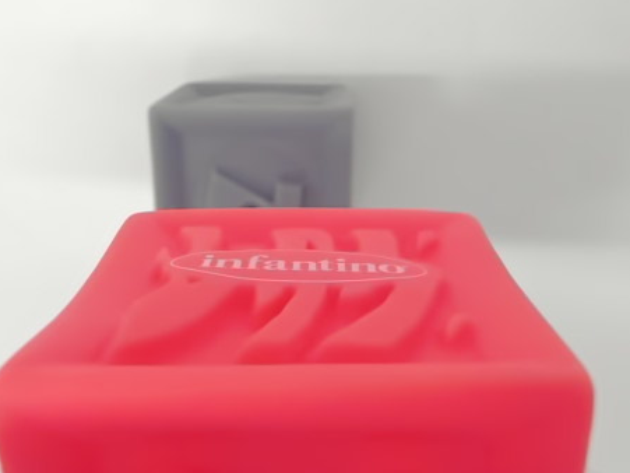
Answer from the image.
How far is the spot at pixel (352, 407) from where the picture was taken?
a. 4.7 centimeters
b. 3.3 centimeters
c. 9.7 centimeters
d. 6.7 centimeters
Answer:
d
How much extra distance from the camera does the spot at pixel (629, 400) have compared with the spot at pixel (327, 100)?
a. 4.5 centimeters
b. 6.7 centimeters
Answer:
a
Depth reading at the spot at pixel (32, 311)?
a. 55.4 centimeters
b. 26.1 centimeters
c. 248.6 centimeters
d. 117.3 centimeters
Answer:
b
